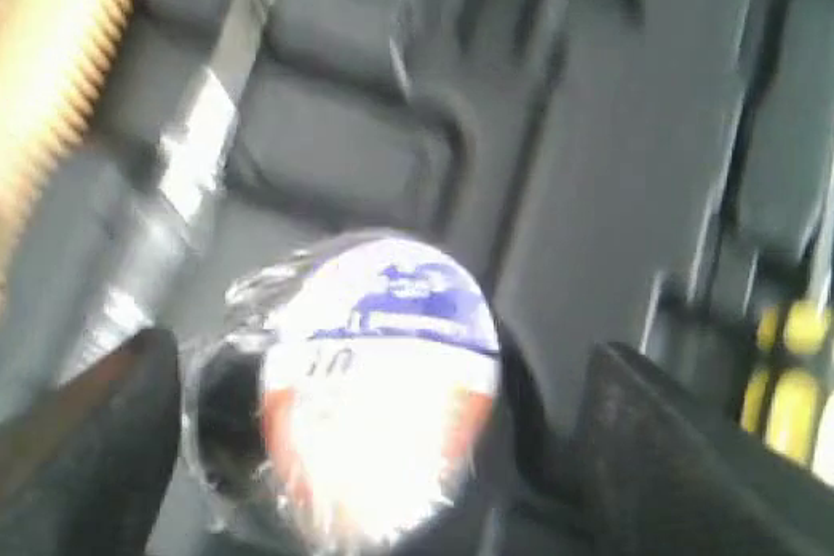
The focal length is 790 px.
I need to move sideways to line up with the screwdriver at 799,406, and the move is 94 millimeters to the right.
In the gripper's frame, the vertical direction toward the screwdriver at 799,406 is down.
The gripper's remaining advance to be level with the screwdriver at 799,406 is 44 millimeters.
